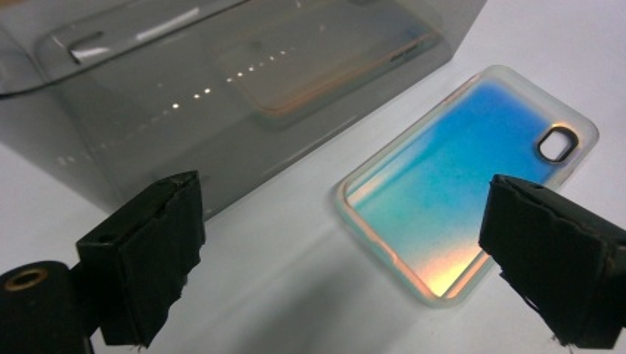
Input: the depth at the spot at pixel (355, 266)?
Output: ~14.7 cm.
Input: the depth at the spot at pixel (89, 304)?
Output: ~6.1 cm.
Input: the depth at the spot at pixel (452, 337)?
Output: ~13.6 cm.
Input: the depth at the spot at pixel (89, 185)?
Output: ~15.5 cm.
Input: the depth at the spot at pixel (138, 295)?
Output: ~6.3 cm.
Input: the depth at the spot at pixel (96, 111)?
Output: ~17.5 cm.
